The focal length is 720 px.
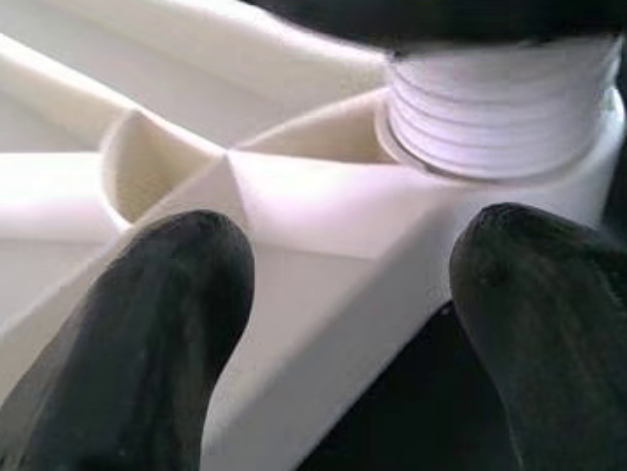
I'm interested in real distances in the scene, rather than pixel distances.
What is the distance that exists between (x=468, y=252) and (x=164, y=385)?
5.3cm

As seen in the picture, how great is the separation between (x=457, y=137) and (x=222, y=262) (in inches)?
1.49

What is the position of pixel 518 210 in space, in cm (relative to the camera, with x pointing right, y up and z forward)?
(2.8, 0.3, 10.0)

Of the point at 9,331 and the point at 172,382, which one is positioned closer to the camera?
the point at 172,382

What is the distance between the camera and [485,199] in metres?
0.10

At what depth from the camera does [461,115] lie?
0.10 meters

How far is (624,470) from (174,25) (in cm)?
15.7

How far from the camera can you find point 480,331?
0.10m

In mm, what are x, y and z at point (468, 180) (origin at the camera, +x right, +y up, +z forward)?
(22, 8, 102)

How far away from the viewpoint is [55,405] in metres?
0.06

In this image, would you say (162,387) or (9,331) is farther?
(9,331)

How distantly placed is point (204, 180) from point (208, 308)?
1.68 inches

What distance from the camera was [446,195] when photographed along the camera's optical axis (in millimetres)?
102

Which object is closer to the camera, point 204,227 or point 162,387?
point 162,387

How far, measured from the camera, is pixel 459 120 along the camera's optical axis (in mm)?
97

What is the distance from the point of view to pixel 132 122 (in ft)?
0.42

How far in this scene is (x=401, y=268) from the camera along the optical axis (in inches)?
4.35

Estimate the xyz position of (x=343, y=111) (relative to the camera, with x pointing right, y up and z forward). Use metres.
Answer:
(0.005, 0.021, 0.121)

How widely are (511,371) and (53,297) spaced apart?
0.07 meters

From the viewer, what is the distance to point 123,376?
0.200 ft
